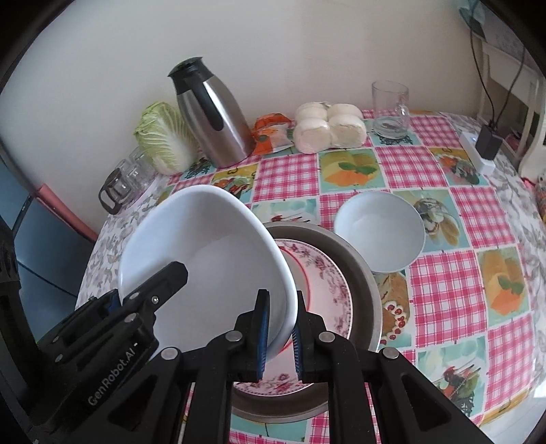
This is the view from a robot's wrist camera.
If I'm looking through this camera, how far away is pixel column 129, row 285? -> about 115 mm
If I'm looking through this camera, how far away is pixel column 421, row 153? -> about 321 mm
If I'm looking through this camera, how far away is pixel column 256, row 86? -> about 453 mm
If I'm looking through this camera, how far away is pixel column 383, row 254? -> about 238 mm
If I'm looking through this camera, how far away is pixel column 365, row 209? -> about 262 mm
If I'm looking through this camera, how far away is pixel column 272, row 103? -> about 497 mm
